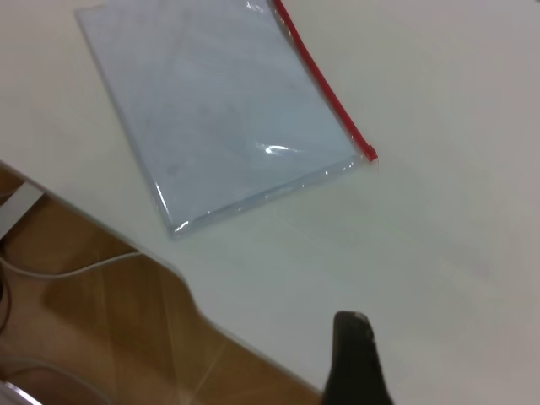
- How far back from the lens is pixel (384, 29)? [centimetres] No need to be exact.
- Looks like 64 centimetres.
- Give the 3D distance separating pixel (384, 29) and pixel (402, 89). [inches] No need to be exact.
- Around 4 inches.
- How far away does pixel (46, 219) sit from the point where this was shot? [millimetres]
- Around 1250 millimetres.
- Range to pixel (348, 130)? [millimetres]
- About 570 millimetres.
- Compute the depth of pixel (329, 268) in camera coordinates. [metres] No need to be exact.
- Looks like 0.50 metres.
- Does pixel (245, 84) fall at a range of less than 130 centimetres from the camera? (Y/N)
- Y
